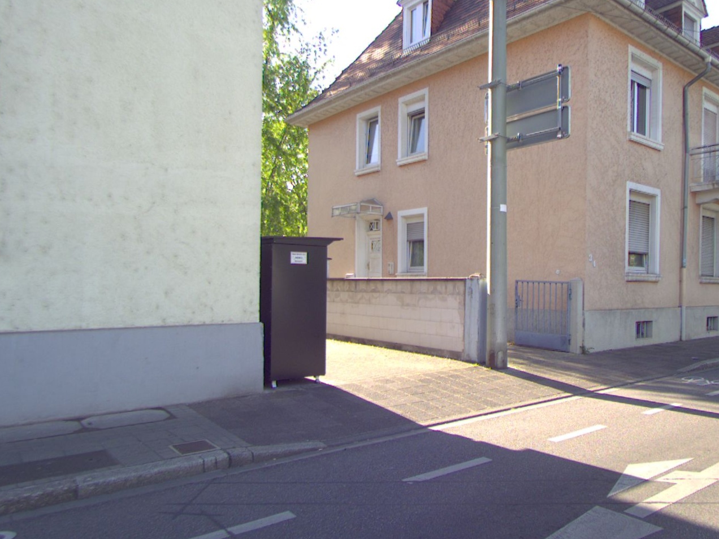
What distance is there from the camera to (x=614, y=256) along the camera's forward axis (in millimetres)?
12441

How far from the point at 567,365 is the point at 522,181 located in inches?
198

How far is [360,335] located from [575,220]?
17.6ft

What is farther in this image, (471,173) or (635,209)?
(471,173)

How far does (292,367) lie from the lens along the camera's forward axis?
7626mm

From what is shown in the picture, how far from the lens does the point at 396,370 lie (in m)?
8.66

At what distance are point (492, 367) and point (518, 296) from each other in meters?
3.98

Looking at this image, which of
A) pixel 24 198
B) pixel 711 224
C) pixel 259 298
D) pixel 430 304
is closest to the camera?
pixel 24 198

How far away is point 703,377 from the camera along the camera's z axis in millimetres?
9125

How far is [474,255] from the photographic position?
1446 cm

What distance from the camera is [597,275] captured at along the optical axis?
39.3 feet

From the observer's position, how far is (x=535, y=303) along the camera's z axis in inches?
503

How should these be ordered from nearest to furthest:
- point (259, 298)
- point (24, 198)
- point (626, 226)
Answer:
point (24, 198) < point (259, 298) < point (626, 226)

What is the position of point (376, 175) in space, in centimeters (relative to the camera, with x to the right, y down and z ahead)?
(54, -286, 1791)

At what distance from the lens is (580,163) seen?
11977 mm

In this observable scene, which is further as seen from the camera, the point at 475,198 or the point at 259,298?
the point at 475,198

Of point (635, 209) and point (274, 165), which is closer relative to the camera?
point (635, 209)

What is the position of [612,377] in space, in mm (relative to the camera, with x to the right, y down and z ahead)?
(4249, 1746, 9106)

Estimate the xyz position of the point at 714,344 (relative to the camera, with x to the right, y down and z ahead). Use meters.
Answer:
(8.76, 1.77, 13.19)

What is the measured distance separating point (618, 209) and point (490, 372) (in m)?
6.04

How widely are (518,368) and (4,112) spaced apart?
25.4ft

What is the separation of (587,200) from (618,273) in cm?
194

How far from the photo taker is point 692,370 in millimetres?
9942
